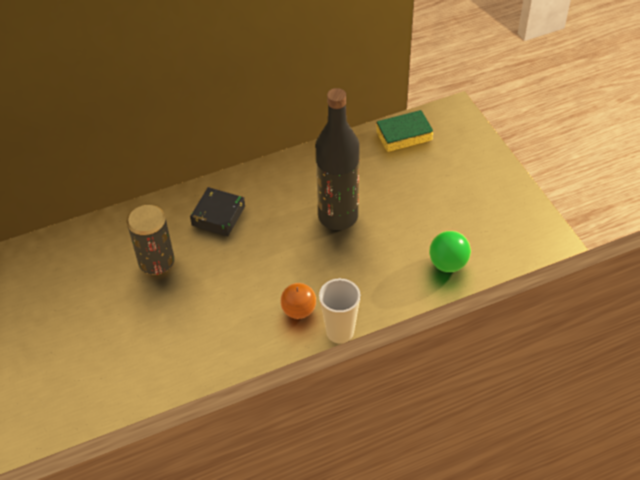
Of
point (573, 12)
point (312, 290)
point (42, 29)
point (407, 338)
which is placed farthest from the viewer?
point (573, 12)

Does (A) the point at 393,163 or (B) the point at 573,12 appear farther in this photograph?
(B) the point at 573,12

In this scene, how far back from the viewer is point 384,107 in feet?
7.69

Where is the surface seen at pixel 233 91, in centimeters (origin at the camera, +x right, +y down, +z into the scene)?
(-18.7, -32.2, 210.6)

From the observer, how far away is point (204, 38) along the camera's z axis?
77.49 inches

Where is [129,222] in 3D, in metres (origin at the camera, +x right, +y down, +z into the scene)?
(-0.323, -0.030, 1.650)

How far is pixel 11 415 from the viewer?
5.123 ft

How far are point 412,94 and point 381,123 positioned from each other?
3.742 feet

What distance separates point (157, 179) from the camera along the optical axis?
7.243 feet

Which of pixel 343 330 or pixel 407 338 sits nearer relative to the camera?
pixel 407 338

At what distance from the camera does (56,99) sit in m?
1.93

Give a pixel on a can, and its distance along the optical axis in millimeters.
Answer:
[151, 239], 1650 millimeters

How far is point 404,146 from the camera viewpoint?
190.9 centimetres

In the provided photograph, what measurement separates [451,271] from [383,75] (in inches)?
28.39

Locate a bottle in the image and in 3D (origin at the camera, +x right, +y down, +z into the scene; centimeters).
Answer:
(337,167), at (3.0, -12.3, 165.5)

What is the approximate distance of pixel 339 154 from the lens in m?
1.64

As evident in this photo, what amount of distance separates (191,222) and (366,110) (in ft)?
2.28

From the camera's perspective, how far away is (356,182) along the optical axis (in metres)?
1.71

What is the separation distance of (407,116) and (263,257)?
0.43 meters
